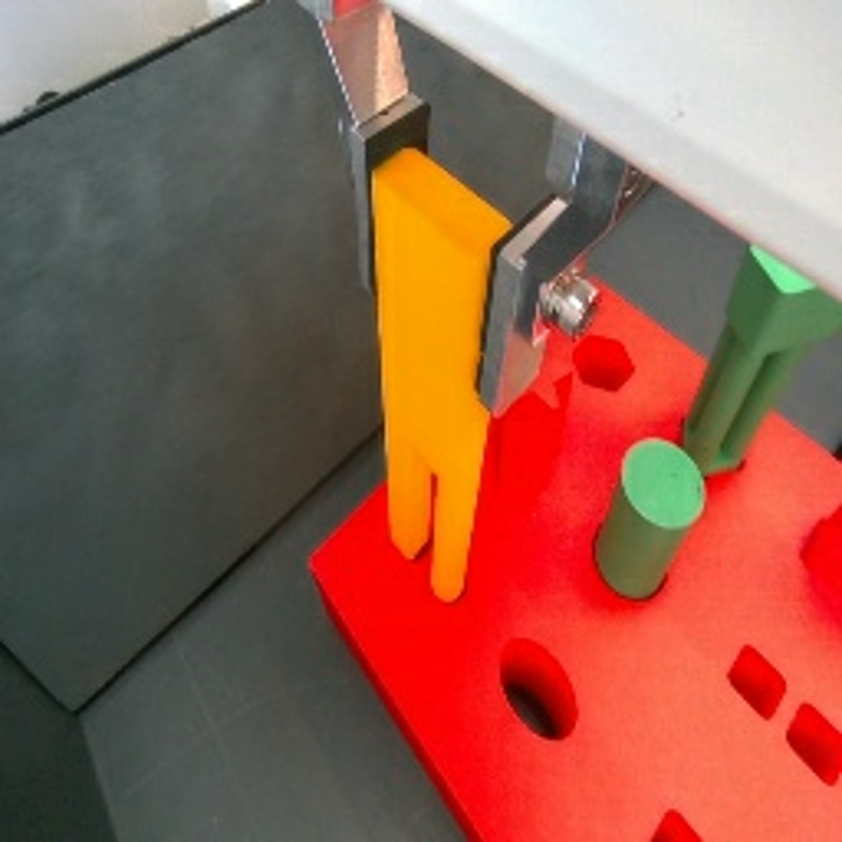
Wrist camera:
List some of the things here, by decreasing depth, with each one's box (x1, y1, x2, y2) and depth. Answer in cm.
red block: [312, 289, 842, 842]; 25.0 cm
red block: [803, 507, 842, 608]; 23.0 cm
green cylinder: [595, 437, 704, 599]; 20.7 cm

